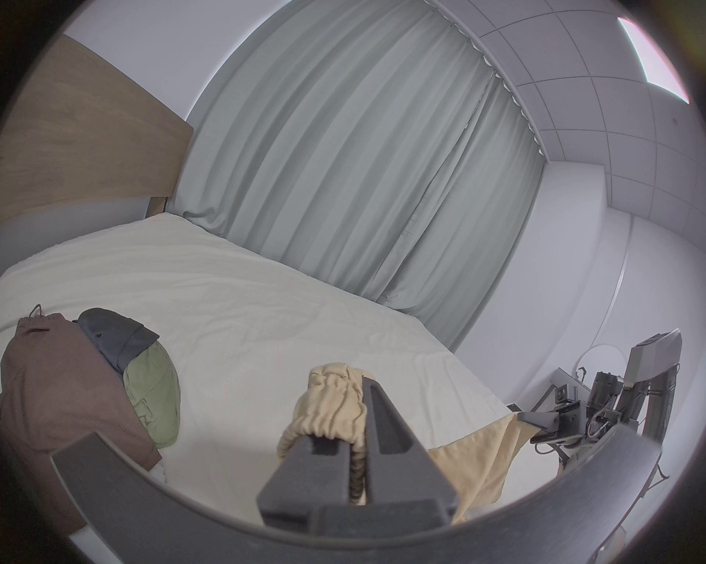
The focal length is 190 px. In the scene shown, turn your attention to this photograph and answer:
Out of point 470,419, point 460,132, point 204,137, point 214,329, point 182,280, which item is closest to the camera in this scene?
point 214,329

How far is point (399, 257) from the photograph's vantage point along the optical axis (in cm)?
130.6

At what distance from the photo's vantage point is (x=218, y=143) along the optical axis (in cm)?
70.3

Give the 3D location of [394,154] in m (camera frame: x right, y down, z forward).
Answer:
(0.261, -0.796, 1.034)

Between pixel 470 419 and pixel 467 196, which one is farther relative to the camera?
pixel 467 196

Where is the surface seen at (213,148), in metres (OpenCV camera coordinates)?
(-0.708, -0.683, 0.703)

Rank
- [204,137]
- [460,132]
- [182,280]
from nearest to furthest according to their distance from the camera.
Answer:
[182,280]
[204,137]
[460,132]

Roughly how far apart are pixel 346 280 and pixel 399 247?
434 millimetres

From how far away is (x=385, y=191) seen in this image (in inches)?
44.97

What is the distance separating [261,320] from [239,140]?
930 millimetres

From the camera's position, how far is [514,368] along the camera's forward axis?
4.604 feet

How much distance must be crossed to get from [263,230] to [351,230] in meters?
0.526

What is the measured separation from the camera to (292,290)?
0.823m

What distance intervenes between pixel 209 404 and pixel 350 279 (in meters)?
1.153

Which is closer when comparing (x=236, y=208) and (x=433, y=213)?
(x=236, y=208)

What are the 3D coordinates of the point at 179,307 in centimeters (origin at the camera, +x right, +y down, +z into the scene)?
(-40.6, 5.9, 35.1)

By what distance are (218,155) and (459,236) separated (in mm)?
1723

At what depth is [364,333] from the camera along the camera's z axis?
2.627 ft

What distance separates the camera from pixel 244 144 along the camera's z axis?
2.520ft

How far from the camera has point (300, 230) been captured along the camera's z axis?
1.101m

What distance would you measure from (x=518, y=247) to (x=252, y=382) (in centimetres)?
248.5

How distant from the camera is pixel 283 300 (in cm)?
68.9

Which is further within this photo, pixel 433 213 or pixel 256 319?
pixel 433 213
